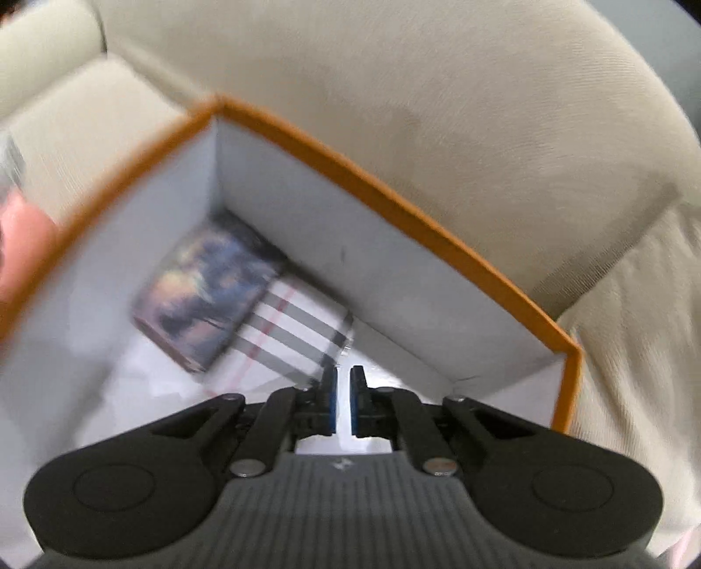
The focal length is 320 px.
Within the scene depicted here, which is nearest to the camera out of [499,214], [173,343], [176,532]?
[176,532]

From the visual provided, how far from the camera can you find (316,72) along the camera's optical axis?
20.2 cm

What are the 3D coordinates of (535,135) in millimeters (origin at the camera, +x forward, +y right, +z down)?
(172, 127, -100)

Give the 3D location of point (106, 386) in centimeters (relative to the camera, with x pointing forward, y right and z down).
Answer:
(14.4, -13.9, 5.9)

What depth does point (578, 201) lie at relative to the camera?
180 mm

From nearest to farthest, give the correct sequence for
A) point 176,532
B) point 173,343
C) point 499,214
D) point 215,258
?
point 176,532
point 173,343
point 215,258
point 499,214

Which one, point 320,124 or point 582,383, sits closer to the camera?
point 582,383

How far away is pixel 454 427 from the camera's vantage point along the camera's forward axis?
0.233 feet

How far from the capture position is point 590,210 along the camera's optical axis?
0.586 ft

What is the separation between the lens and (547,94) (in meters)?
0.153

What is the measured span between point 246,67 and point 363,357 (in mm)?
245

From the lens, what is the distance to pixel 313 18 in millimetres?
177

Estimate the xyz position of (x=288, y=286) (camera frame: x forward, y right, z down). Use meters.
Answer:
(0.199, -0.035, 0.000)

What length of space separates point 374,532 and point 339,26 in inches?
10.25

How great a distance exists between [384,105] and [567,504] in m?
0.233

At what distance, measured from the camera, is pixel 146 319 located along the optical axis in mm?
155

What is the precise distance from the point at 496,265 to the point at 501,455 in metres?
0.208

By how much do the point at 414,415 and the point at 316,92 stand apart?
0.227 metres

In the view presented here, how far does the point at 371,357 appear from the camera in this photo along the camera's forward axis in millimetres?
200

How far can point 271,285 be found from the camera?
0.630ft

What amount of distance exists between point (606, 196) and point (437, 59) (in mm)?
152

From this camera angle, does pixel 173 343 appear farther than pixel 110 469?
Yes

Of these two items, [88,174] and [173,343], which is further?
[88,174]
